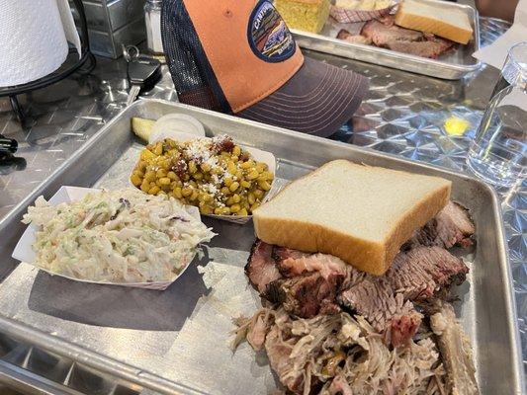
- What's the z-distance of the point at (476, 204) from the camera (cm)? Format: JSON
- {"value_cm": 59.1}
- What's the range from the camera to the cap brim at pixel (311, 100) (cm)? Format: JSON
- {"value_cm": 66.2}
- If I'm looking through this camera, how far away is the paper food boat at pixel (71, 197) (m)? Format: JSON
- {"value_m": 0.562}
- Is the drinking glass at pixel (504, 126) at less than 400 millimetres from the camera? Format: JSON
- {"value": false}
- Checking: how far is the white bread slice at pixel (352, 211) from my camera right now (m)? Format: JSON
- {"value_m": 0.531}
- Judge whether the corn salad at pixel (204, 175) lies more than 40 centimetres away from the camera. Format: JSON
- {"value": true}
